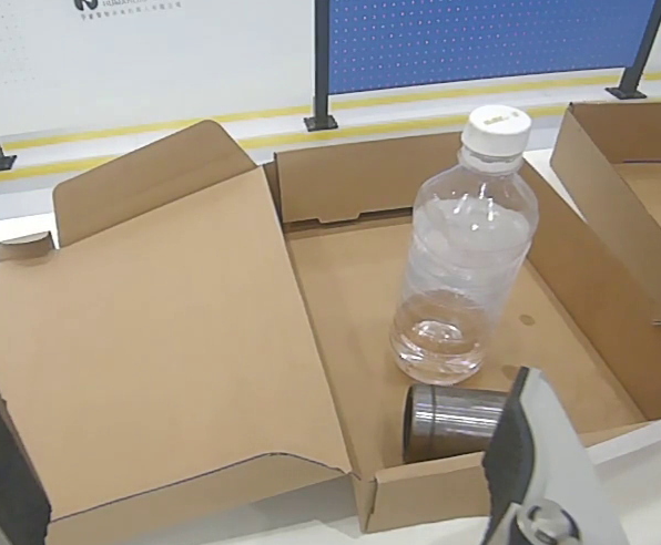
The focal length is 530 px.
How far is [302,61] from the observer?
7.544 ft

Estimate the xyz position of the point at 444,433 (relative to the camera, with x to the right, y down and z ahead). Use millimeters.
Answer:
(63, 90, 300)

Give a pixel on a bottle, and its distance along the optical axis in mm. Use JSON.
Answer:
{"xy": [458, 269], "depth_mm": 313}

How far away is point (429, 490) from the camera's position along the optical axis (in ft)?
0.894

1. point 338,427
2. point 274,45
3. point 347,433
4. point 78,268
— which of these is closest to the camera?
point 338,427

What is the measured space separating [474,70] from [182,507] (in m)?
2.549

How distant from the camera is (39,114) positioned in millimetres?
2157

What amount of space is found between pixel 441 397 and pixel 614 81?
9.163 feet

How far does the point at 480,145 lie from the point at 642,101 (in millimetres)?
388

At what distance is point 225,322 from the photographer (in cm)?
35.0

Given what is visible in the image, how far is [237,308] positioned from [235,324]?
14 millimetres

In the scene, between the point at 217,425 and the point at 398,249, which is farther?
the point at 398,249

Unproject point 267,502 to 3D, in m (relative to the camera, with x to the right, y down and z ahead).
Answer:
(-0.037, 0.140, 0.309)

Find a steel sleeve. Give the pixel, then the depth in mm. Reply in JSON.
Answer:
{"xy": [453, 421], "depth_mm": 303}

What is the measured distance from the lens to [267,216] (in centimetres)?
42.0

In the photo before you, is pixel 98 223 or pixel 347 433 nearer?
pixel 347 433

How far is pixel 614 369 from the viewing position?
39.9cm

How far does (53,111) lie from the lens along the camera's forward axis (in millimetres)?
2167

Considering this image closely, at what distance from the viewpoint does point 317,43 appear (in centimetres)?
226.6
